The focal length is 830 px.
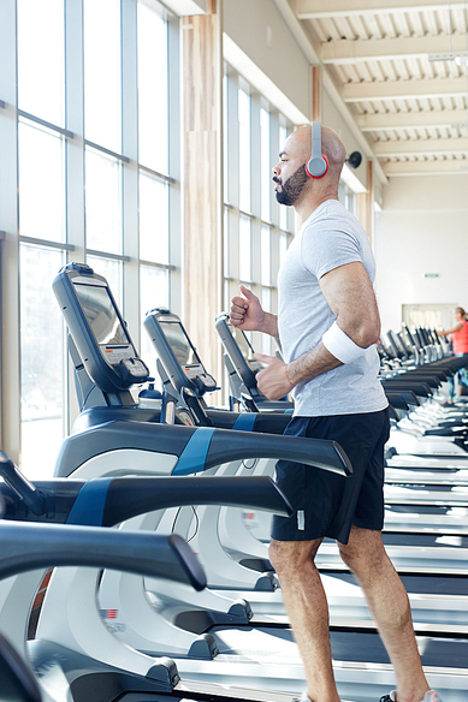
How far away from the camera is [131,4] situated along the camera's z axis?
6533mm

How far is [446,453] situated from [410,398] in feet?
7.61

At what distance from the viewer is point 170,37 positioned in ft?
23.8

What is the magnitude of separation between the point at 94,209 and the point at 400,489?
2.91 meters

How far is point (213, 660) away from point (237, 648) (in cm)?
14

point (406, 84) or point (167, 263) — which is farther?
point (406, 84)

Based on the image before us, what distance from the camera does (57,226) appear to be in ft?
17.9

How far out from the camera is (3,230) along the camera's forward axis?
15.7ft

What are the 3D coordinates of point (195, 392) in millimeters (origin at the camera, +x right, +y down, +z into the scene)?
(-137, 147, 2951)

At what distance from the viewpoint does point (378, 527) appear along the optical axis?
189 centimetres

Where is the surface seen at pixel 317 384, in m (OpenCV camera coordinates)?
(0.19, 0.08, 1.90)

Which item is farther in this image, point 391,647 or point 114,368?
point 114,368

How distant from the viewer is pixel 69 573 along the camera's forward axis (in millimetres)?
2231

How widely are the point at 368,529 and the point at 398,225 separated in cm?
1669

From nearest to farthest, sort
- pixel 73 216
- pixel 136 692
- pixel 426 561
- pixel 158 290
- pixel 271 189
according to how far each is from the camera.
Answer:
pixel 136 692
pixel 426 561
pixel 73 216
pixel 158 290
pixel 271 189

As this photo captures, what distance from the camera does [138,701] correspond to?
7.41ft

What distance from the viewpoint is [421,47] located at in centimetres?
1080

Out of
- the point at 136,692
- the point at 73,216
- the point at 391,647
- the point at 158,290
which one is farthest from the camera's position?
the point at 158,290

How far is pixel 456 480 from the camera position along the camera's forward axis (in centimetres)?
551

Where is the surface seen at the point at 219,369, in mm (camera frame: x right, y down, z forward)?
(-124, 159, 7127)

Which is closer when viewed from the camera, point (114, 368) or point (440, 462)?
point (114, 368)

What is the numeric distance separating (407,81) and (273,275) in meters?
4.19

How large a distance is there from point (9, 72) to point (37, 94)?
466 mm
